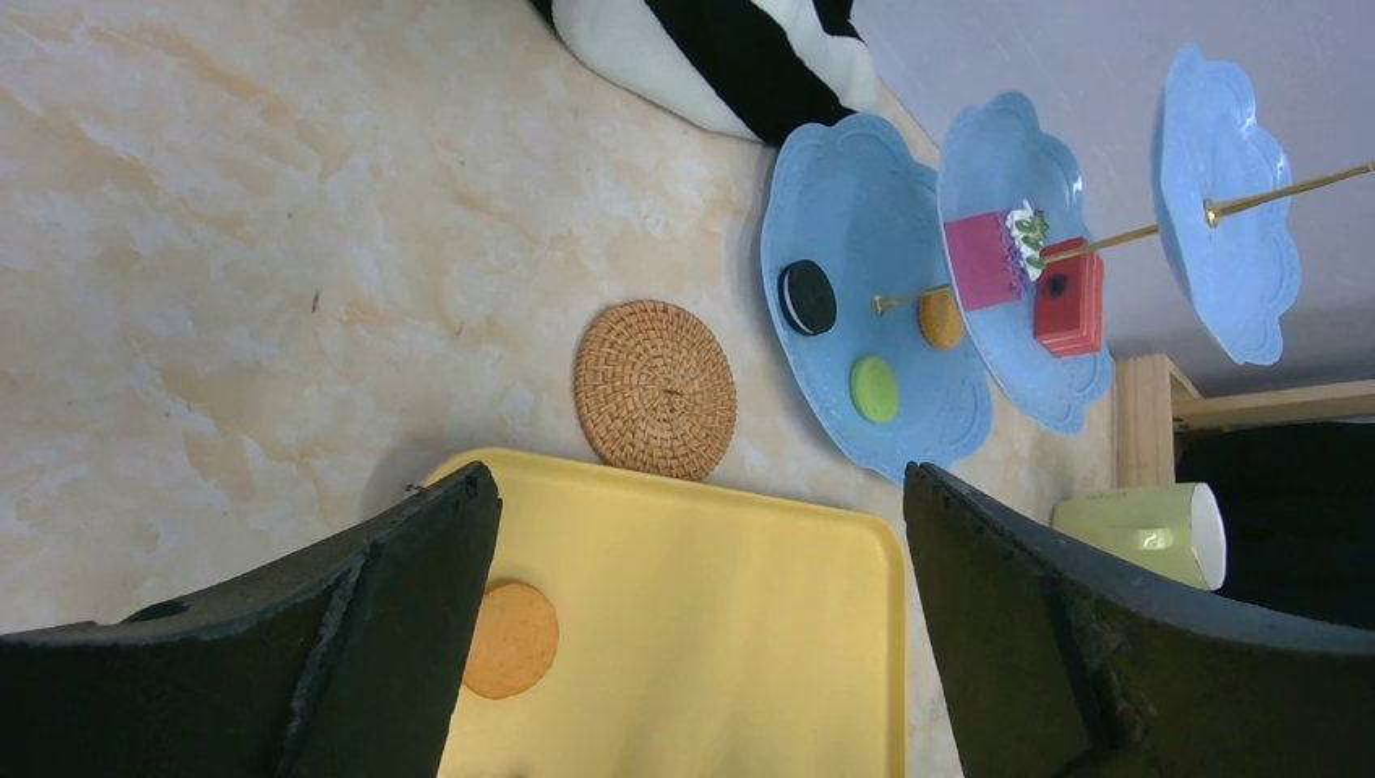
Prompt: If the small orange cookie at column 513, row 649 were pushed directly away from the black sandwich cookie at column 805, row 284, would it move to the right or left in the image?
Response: left

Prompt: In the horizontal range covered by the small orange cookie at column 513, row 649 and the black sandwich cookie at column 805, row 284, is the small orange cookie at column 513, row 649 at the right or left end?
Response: left

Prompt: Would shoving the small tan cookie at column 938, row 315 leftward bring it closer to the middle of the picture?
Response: yes

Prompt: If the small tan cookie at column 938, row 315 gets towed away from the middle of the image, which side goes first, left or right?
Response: right

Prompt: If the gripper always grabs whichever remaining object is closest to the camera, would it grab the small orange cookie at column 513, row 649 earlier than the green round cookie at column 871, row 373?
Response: yes

